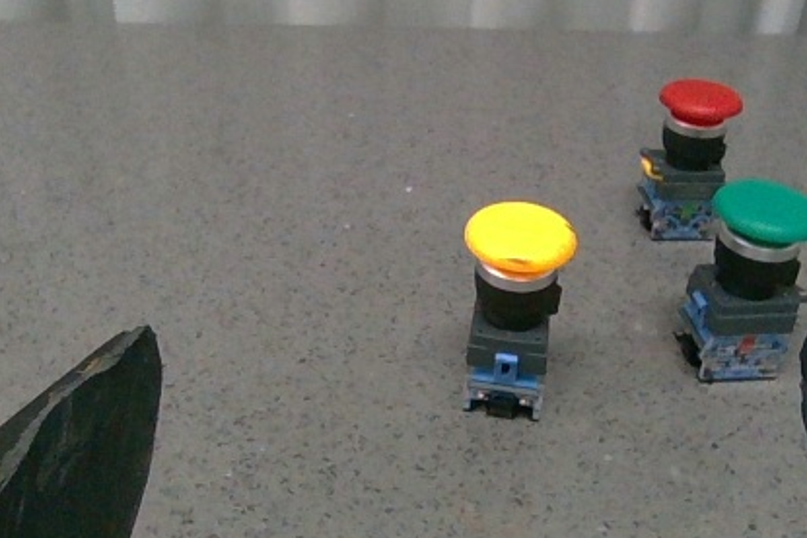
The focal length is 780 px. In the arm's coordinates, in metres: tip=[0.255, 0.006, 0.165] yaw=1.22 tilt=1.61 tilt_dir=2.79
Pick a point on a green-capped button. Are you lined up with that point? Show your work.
Green-capped button: at (767, 210)
Going straight down, the gripper lands: below the image
Error right in the image: about 0.125 m
Error up in the image: about 0.161 m
Image right, in the arm's axes = (cos(yaw), sin(yaw)) = (cos(1.22), sin(1.22)) = (0.344, 0.939)
Image up, in the arm's axes = (-sin(yaw), cos(yaw)) = (-0.939, 0.344)
Move = error right * image right + error up * image up = 0.125 * (0.344, 0.939) + 0.161 * (-0.939, 0.344) = (-0.108, 0.173) m
New position = tip + move = (0.255, 0.006) + (-0.108, 0.173) = (0.147, 0.179) m
Length of the move = sqrt((-0.108)^2 + 0.173^2) = 0.204 m
Lined up (within 0.02 m)? 0.204 >= 0.02, so no
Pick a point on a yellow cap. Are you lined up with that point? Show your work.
Yellow cap: at (524, 239)
Going straight down, the gripper lands: below the image
Error right in the image: about 0.035 m
Error up in the image: about 0.144 m
Image right, in the arm's axes = (cos(yaw), sin(yaw)) = (cos(1.22), sin(1.22)) = (0.344, 0.939)
Image up, in the arm's axes = (-sin(yaw), cos(yaw)) = (-0.939, 0.344)
Move = error right * image right + error up * image up = 0.035 * (0.344, 0.939) + 0.144 * (-0.939, 0.344) = (-0.123, 0.082) m
New position = tip + move = (0.255, 0.006) + (-0.123, 0.082) = (0.132, 0.088) m
Length of the move = sqrt((-0.123)^2 + 0.082^2) = 0.148 m
Lined up (within 0.02 m)? 0.148 >= 0.02, so no
